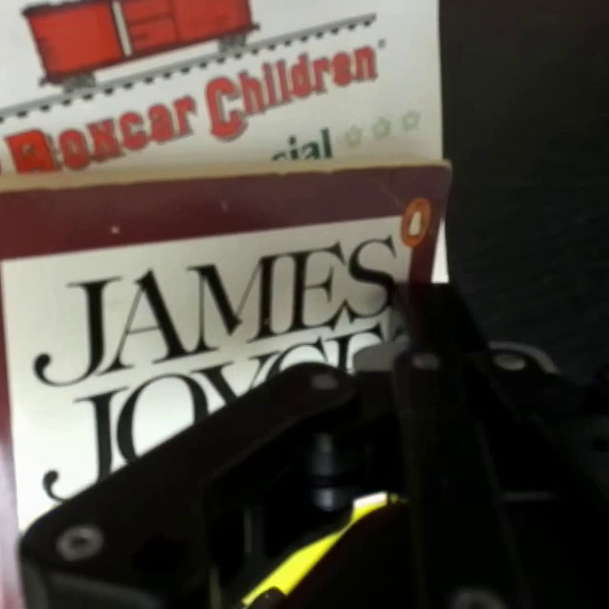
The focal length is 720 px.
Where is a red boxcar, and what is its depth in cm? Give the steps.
Pixel: (102, 31)
Edge pixels: (38, 49), (249, 7)
Apparent span = √((249 - 38)² + (49 - 7)²) = 215 px
Physical span ≈ 4.2 cm
Distance from the camera = focal length · physical span / apparent span = 720 · 4.2 / 215 = 14.1 cm
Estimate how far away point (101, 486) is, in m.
0.10
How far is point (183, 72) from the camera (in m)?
0.14
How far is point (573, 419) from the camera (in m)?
0.10
